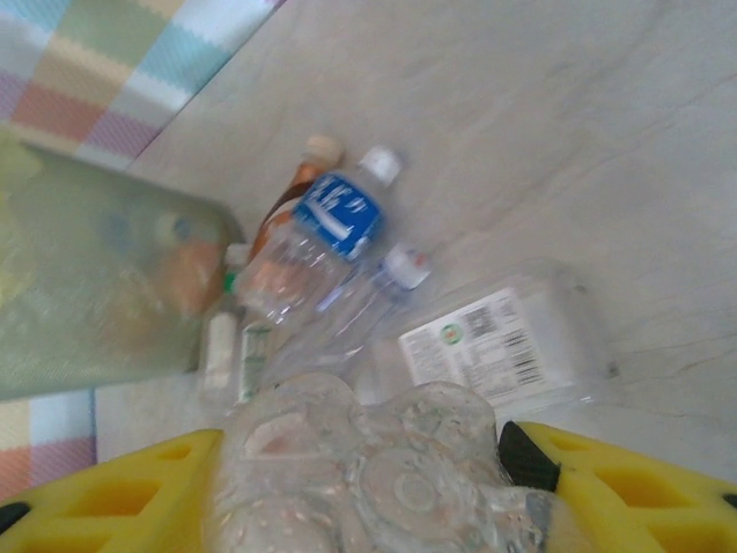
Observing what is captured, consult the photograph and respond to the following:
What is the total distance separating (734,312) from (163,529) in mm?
280

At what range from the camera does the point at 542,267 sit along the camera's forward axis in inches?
9.90

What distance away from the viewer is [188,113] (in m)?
0.619

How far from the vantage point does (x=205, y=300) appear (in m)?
0.454

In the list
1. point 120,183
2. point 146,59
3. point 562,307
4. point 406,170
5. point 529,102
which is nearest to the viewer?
point 562,307

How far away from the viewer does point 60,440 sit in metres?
0.728

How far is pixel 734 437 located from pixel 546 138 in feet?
0.662

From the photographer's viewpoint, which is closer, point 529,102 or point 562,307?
point 562,307

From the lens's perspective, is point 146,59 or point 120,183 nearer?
point 120,183

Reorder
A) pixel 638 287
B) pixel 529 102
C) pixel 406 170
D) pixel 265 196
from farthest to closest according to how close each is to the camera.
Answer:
pixel 265 196 > pixel 406 170 > pixel 529 102 > pixel 638 287

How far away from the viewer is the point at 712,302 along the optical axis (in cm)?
24.2

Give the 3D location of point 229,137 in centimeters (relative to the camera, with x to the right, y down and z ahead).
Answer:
(-16.8, -16.9, 54.8)

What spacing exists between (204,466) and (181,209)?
0.433 metres

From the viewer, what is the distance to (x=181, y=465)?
73 mm

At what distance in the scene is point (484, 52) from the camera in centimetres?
34.1

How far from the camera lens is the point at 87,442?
29.79 inches

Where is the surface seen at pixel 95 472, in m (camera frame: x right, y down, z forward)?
(-0.043, 0.031, 0.070)

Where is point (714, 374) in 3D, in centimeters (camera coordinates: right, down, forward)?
(18.2, 5.1, 23.9)

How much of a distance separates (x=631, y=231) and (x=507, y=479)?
0.232 meters

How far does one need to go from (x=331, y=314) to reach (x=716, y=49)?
287 mm

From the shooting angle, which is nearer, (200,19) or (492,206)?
(492,206)

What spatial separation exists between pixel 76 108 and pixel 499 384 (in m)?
0.638

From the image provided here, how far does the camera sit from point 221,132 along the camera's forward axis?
56.0 cm
